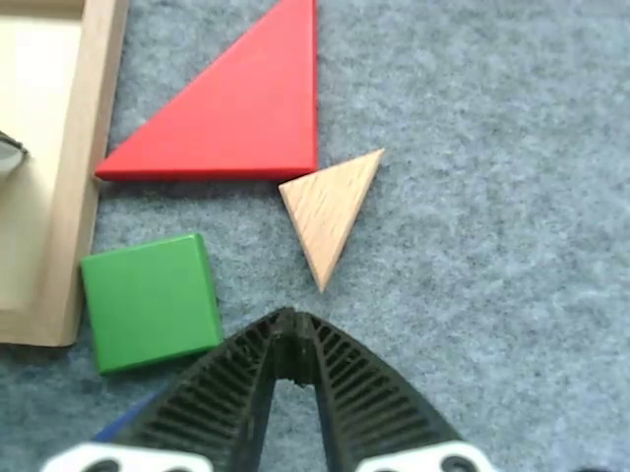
Input: Claim one: the plain wood triangle at 330,202 sits left of the green square. Claim two: the plain wood triangle at 330,202 sits right of the green square. Which claim is false, the second claim or the first claim?
1. the first claim 2. the second claim
Output: 1
Input: Suppose the plain wood triangle at 330,202 and the green square swapped spots. In the image, which side of the green square would the plain wood triangle at 330,202 then be on: right or left?
1. left 2. right
Output: 1
Input: Would the green square have a smaller row number than the red triangle at 237,112 in an image array where row 0 is the top?
1. no 2. yes
Output: 1
Input: Compared with the red triangle at 237,112, does the green square have more room between it and the photo's top edge?
1. no 2. yes
Output: 2
